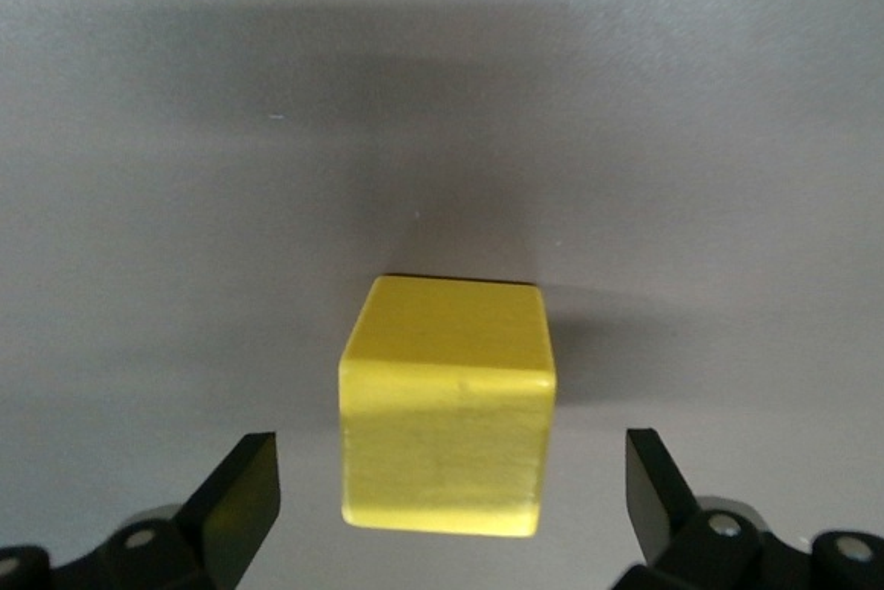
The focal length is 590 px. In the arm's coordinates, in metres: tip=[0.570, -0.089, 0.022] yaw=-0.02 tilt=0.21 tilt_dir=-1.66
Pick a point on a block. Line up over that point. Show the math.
Block: at (445, 400)
Going straight down, the gripper lands at: (452, 441)
Gap right in the image ≈ 0.001 m
Gap up in the image ≈ 0.029 m
Image right, in the arm's axes = (cos(yaw), sin(yaw)) = (cos(-0.02), sin(-0.02)) = (1.000, -0.020)
Image up, in the arm's axes = (-sin(yaw), cos(yaw)) = (0.020, 1.000)
Move = gap right · image right + gap up · image up = 0.001 · (1.000, -0.020) + 0.029 · (0.020, 1.000) = (0.002, 0.029) m
Goal = tip + move = (0.570, -0.089) + (0.002, 0.029) = (0.572, -0.060) m
Length of the move = √(0.002² + 0.029²) = 0.029 m
Lined up to begin with (within 0.02 m)? 0.029 ≥ 0.02, so no
